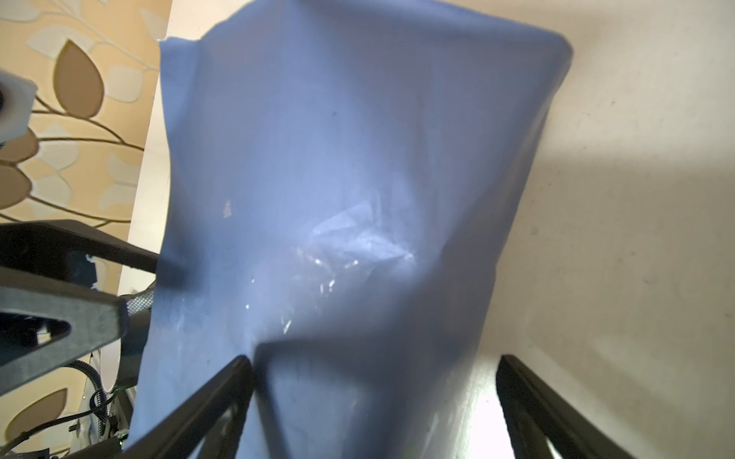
**Question:** Taking 20 centimetres as the threshold, is the surface at (177, 365) beyond it from the camera? Write 1 for yes and 0 for no.
**Answer:** 0

**Question:** Let me know the depth of the surface at (185, 373). Measure in cm.
**Answer:** 11.8

**Question:** distance from camera to the surface at (118, 105)? Measure in cm.
**Answer:** 47.8

**Question:** Need the farther of the surface at (245, 116) and the surface at (550, 289) from the camera.
**Answer:** surface at (550, 289)

**Question:** Depth to the surface at (588, 258), please. Measure in cm.
**Answer:** 10.2

**Question:** Quick sanity check: the surface at (93, 431) more than 30 centimetres out from the camera? Write 1 for yes and 0 for no.
**Answer:** 1

**Question:** What's the distance between the surface at (550, 289) and the surface at (118, 105)? Measure in cm.
**Answer:** 70.7

**Question:** what is distance between the surface at (245, 116) and the surface at (177, 365)
Measure in cm.
**Answer:** 11.4

